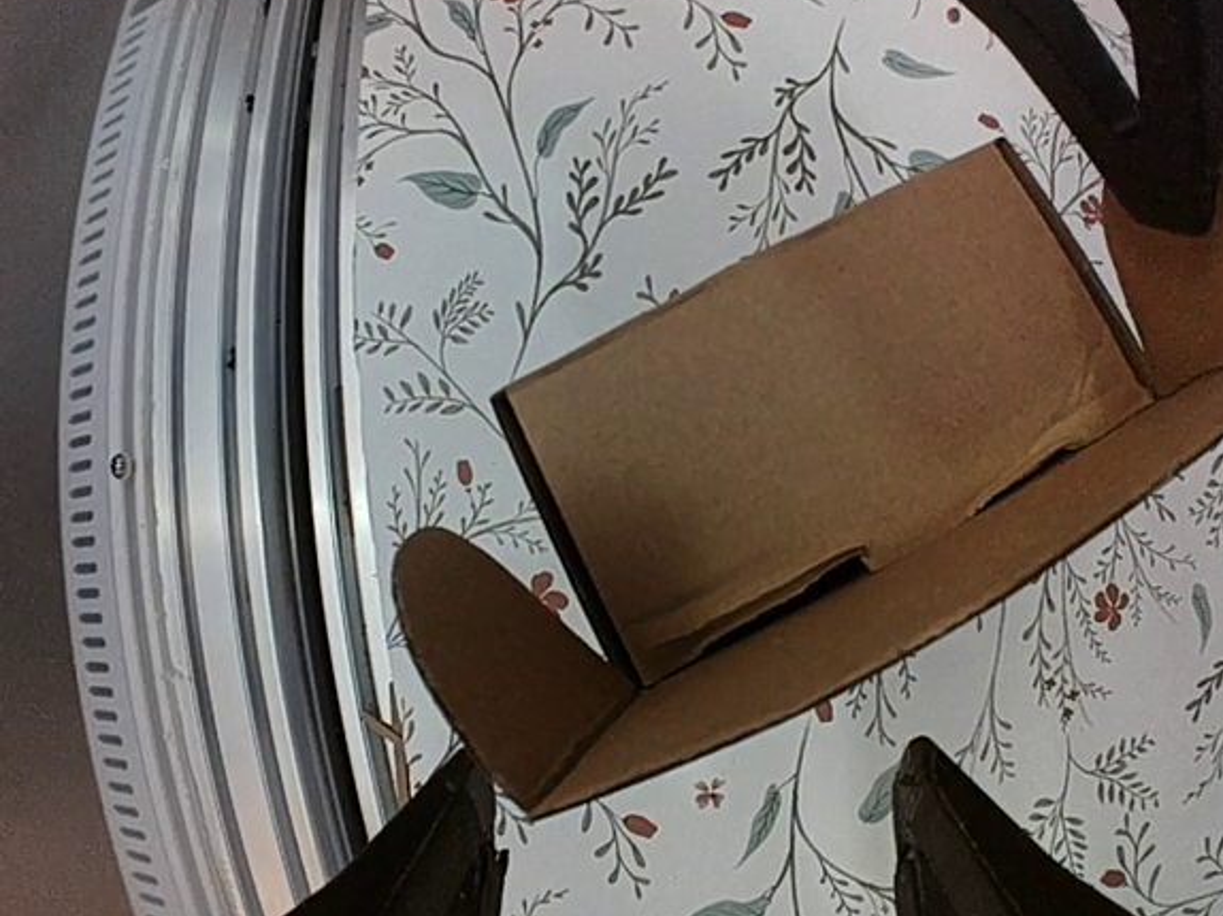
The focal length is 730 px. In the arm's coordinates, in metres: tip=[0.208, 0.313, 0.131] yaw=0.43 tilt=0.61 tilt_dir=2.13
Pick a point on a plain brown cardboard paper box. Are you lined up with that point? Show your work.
Plain brown cardboard paper box: at (949, 282)
Where the gripper would land if lowered vertically: (727, 647)
Offset right in the picture ≈ 0.046 m
Offset up in the picture ≈ 0.078 m
Picture right, in the arm's axes = (cos(yaw), sin(yaw)) = (cos(0.43), sin(0.43)) = (0.909, 0.417)
Picture up, in the arm's axes = (-sin(yaw), cos(yaw)) = (-0.417, 0.909)
Move = offset right × picture right + offset up × picture up = 0.046 × (0.909, 0.417) + 0.078 × (-0.417, 0.909) = (0.009, 0.090) m
Target = tip + move = (0.208, 0.313) + (0.009, 0.090) = (0.217, 0.403) m
Distance to move = √(0.009² + 0.090²) = 0.090 m
Lined up (within 0.02 m)? 0.090 ≥ 0.02, so no
